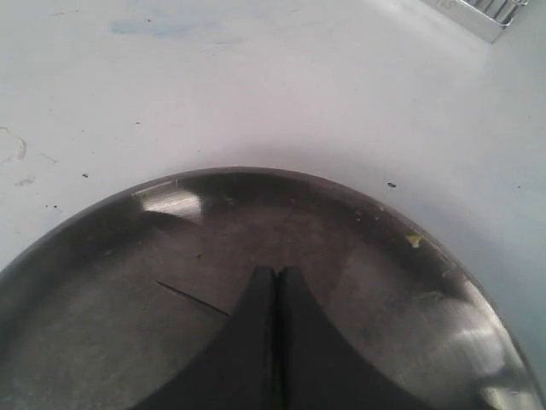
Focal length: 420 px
The Euclidean distance from the holder seen at (x=486, y=17) to the surface at (x=417, y=220) measures 148 mm.
The Euclidean distance from the surface at (x=342, y=342) to the surface at (x=318, y=93) measures 212 mm.
The Euclidean distance from the surface at (x=46, y=139) to the surface at (x=43, y=79) measures 44 mm.
The Euclidean distance from the surface at (x=48, y=233) to the surface at (x=531, y=298) measures 245 mm.
The camera sees the holder seen at (x=486, y=17) at a depth of 276 mm.
The estimated depth of the surface at (x=48, y=233) from the camera is 211 mm.
